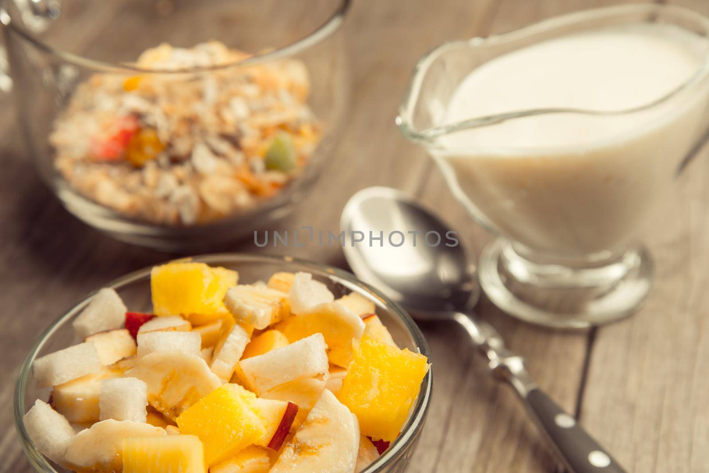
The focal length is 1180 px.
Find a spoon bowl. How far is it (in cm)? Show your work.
Pixel: (408, 253)
Endpoints: (350, 199), (469, 307)
Size in the image = √((469 - 350)² + (307 - 199)²) = 161 px
Real size ≈ 6.1 cm
Distance = focal length × real size / size in the image = 1180 × 6.1 / 161 = 44.7 cm
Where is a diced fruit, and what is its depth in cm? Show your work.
Pixel: (381, 386)
Endpoints: (375, 438), (387, 345)
Size in the image = √((387 - 375)² + (438 - 345)²) = 94 px
Real size ≈ 2.5 cm
Distance = focal length × real size / size in the image = 1180 × 2.5 / 94 = 31.4 cm
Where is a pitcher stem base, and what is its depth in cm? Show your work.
Pixel: (566, 286)
Endpoints: (481, 282), (648, 290)
Size in the image = √((648 - 481)² + (290 - 282)²) = 167 px
Real size ≈ 6.3 cm
Distance = focal length × real size / size in the image = 1180 × 6.3 / 167 = 44.5 cm
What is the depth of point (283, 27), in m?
0.524
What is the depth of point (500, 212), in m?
0.422
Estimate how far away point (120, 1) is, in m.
0.538
